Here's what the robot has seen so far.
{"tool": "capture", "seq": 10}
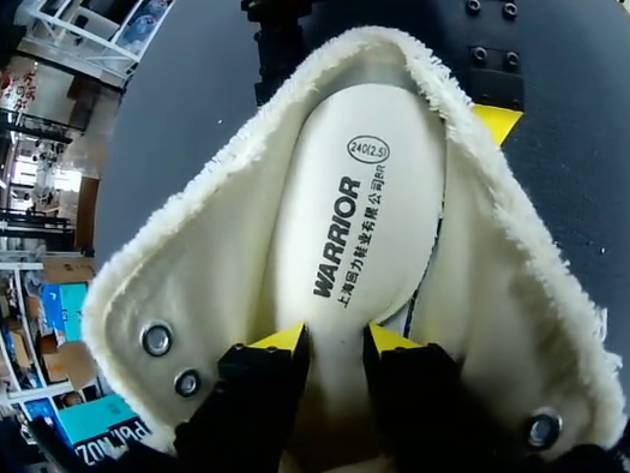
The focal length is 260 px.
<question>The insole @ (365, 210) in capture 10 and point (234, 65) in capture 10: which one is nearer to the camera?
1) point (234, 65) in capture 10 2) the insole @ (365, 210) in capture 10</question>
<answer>2</answer>
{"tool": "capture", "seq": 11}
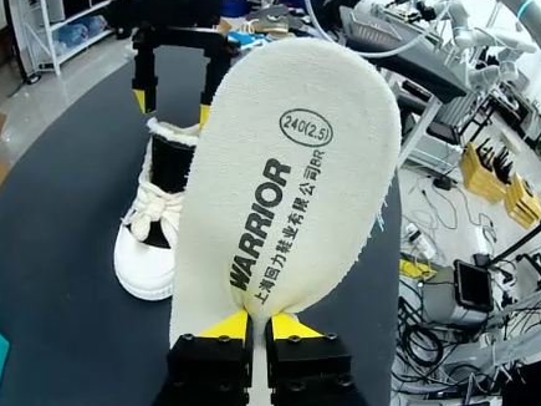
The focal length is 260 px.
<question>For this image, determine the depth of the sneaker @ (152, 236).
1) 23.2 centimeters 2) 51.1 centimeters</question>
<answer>1</answer>
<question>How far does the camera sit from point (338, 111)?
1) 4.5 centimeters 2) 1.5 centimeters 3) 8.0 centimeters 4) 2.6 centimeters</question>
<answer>3</answer>
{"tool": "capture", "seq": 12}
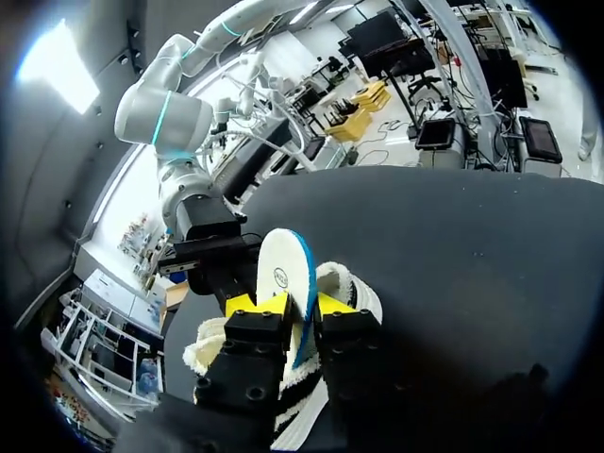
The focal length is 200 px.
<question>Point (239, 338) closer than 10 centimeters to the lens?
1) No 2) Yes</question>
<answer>2</answer>
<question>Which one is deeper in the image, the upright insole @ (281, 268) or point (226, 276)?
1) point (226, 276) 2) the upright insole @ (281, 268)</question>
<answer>1</answer>
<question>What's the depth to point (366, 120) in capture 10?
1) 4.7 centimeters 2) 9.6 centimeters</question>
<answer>2</answer>
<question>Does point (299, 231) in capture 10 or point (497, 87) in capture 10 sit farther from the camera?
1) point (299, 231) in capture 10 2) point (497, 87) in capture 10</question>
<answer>1</answer>
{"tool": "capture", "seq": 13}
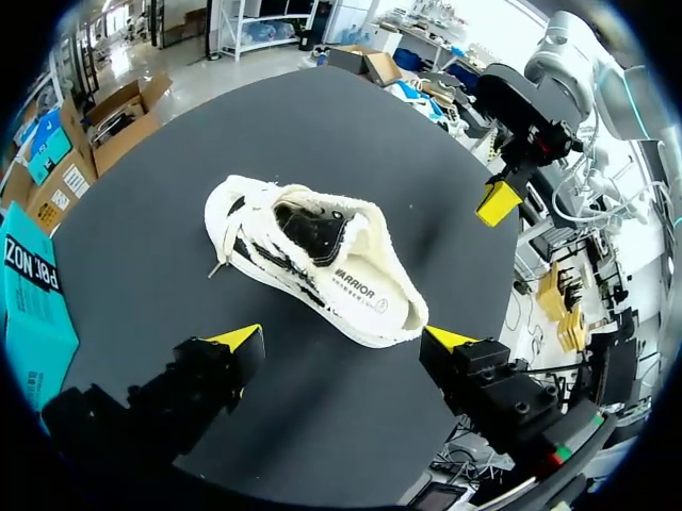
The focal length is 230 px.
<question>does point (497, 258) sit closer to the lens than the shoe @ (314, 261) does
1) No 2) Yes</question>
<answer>1</answer>
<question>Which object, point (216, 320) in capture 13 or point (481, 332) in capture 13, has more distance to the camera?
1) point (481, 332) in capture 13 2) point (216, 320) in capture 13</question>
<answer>1</answer>
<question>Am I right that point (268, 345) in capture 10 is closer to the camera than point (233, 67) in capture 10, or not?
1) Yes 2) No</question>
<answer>1</answer>
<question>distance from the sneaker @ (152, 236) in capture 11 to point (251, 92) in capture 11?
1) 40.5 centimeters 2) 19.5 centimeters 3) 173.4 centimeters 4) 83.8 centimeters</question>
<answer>2</answer>
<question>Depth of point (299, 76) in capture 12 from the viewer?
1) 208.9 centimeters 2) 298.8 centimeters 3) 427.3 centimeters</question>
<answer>3</answer>
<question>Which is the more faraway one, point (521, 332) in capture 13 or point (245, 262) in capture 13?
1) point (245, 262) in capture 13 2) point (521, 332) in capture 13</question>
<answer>2</answer>
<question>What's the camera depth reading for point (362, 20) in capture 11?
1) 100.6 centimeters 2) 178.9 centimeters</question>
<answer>1</answer>
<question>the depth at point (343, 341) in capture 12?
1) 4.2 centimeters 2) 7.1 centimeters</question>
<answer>2</answer>
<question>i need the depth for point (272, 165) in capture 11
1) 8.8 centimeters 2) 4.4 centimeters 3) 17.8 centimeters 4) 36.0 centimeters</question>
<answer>1</answer>
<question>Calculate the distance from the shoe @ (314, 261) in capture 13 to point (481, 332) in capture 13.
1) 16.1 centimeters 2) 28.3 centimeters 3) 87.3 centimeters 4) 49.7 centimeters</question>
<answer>2</answer>
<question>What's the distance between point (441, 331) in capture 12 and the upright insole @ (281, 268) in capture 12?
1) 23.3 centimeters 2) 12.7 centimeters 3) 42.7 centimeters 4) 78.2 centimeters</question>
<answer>2</answer>
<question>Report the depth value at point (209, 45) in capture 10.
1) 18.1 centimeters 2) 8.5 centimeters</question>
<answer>1</answer>
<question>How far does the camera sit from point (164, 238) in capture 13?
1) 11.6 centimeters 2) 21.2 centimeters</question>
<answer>2</answer>
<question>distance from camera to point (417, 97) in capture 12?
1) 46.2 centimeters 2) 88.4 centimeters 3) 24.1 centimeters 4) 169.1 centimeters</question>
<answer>4</answer>
